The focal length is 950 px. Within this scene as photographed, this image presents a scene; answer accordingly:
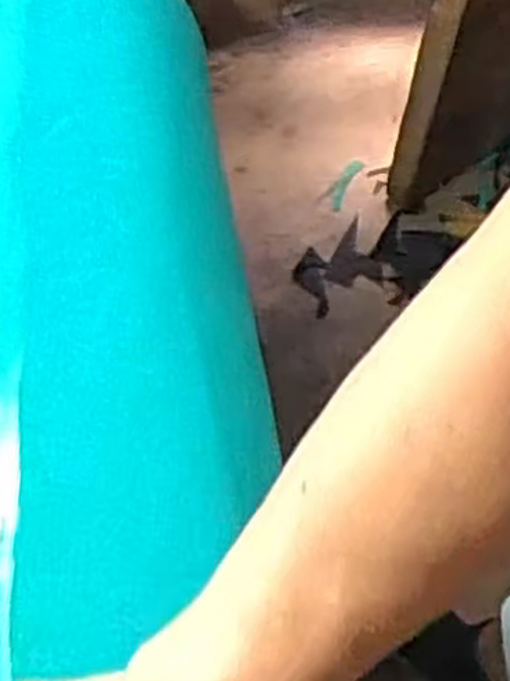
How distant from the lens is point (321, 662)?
0.321 metres

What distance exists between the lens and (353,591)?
31.5 centimetres

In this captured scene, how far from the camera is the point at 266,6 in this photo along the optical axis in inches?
63.79

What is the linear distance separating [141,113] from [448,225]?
91.6 cm

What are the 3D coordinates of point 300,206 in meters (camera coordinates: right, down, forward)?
(0.071, -0.209, 1.472)

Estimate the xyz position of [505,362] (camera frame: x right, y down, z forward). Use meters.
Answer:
(0.072, 0.005, 0.288)

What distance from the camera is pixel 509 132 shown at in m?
1.521

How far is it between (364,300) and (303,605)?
1.081m

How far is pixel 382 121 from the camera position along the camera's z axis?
156.5 cm

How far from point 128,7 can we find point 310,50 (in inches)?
42.03

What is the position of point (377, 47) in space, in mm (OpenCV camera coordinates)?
(218, -517, 1653)

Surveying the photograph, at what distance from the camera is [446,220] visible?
1.435 metres

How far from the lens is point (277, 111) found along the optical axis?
1.588 metres

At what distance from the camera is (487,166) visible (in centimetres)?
150.3

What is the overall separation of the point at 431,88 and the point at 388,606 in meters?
1.030

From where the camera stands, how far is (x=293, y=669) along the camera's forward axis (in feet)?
1.060
